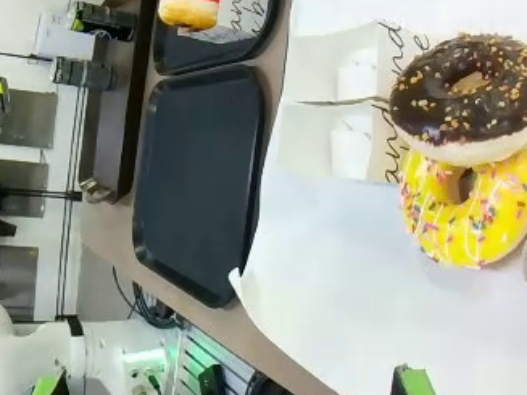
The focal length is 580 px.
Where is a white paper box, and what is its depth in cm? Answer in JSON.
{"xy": [242, 2], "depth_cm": 55.4}
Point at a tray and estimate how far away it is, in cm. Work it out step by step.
Position in the image: (200, 171)
Edges: (186, 291), (209, 71)
Apparent size = √((209 - 186)² + (291 - 71)²) = 221 px
Physical size ≈ 27.0 cm
Distance from the camera = focal length × physical size / apparent size = 580 × 27.0 / 221 = 70.9 cm
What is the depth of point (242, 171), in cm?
60.9
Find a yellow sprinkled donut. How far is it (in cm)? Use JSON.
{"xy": [468, 232], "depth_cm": 30.3}
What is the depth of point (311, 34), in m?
0.422
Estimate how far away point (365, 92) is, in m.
0.381
